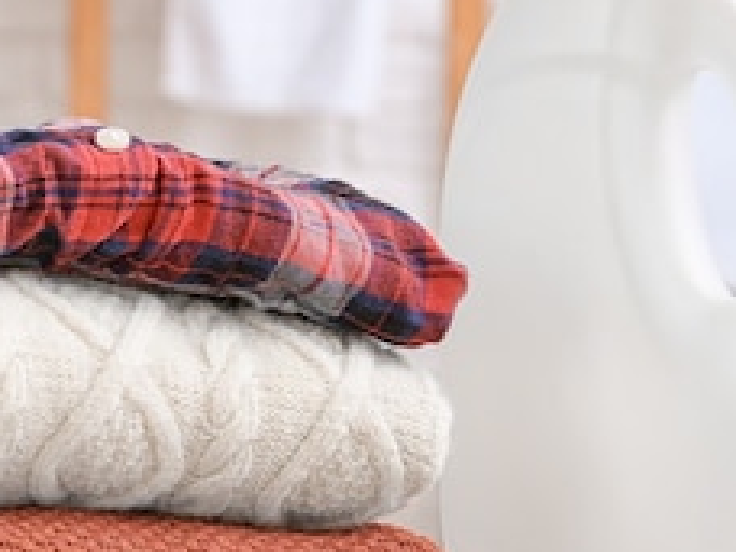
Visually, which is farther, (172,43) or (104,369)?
(172,43)

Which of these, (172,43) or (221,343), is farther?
(172,43)

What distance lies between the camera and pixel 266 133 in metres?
3.18

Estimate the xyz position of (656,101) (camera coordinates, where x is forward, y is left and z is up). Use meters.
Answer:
(0.91, -0.10, 0.06)

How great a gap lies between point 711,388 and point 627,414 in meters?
0.03

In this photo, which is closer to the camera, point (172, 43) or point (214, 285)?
point (214, 285)

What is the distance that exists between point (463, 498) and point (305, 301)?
11cm

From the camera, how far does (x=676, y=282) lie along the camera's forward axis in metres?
0.90

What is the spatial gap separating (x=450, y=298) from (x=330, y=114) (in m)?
2.23

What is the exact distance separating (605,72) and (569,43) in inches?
0.6

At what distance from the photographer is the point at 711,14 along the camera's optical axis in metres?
0.91

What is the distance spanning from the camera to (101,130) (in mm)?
854

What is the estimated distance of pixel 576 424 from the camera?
906 millimetres

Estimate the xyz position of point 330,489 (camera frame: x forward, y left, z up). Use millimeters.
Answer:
(903, 12, -70)

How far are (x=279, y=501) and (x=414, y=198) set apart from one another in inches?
90.9

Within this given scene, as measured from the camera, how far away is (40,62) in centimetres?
314

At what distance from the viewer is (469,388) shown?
0.94 meters

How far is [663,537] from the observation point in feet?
2.98

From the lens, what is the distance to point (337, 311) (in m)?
0.90

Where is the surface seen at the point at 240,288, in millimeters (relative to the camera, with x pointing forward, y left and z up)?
(878, 41, -4)

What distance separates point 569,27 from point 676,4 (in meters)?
0.04
